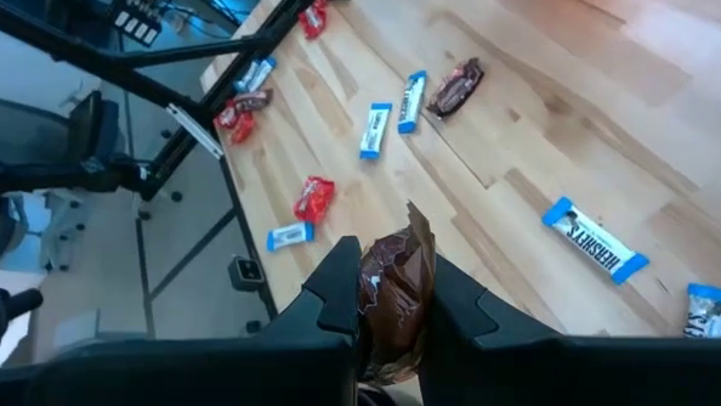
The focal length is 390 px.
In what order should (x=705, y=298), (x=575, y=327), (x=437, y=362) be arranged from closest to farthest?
(x=437, y=362), (x=705, y=298), (x=575, y=327)

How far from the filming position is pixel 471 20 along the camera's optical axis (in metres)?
0.550

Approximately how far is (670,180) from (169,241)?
269.9 centimetres

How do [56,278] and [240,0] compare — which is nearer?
[240,0]

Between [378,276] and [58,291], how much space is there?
4.424 metres

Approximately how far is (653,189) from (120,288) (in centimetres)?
319.1

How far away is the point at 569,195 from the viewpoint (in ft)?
1.369

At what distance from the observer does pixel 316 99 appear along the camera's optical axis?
0.708 m

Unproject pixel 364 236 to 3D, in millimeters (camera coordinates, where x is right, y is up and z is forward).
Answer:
(6, -47, 562)

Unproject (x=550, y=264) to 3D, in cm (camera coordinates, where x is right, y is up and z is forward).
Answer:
(19.7, -6.3, 41.1)

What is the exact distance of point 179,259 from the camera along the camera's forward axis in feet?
7.984

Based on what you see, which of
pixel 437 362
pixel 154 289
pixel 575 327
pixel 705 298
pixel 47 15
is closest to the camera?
pixel 437 362

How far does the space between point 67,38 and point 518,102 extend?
747 millimetres

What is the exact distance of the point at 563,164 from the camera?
42.8cm

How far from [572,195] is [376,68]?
362mm

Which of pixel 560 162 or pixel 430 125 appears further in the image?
pixel 430 125

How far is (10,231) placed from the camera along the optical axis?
3.235 meters

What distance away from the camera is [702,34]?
38.3 centimetres

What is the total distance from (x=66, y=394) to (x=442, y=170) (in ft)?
1.651

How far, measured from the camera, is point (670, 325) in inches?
13.48

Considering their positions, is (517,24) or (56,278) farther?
(56,278)

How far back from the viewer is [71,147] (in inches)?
92.98

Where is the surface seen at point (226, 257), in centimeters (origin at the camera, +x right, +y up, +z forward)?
(-73.3, -29.4, 214.9)
